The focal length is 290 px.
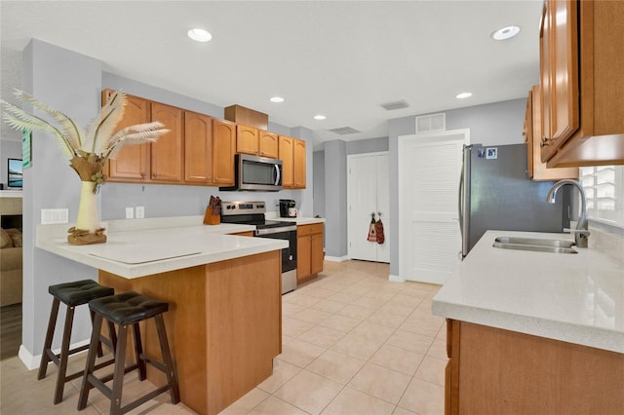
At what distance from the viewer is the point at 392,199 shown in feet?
15.0

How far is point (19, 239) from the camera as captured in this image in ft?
11.9

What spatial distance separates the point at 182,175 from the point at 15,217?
3.69m

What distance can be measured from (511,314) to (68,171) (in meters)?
3.09

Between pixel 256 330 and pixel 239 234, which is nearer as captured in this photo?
pixel 256 330

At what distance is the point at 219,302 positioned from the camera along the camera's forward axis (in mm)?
1686

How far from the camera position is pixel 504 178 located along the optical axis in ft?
9.24

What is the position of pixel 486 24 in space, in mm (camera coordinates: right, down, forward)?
(1257, -1320, 2125)

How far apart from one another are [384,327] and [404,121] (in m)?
3.01

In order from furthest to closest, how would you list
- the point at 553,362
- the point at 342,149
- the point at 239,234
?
the point at 342,149 → the point at 239,234 → the point at 553,362

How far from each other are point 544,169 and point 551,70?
1.60 m

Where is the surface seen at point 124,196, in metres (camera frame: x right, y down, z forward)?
(-1.90, -0.11, 2.97)

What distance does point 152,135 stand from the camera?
8.72 ft

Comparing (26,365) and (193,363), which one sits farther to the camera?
(26,365)

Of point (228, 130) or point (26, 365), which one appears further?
point (228, 130)

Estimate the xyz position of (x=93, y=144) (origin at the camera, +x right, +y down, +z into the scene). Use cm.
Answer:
(-150, -43, 201)

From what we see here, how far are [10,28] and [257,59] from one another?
69.3 inches

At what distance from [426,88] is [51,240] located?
376cm

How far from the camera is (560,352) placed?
2.50 ft

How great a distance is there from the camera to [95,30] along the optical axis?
2154mm

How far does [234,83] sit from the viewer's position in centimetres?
313

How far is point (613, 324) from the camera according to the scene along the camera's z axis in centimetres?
71

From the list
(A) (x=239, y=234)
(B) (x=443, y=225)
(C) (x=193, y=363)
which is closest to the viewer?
(C) (x=193, y=363)
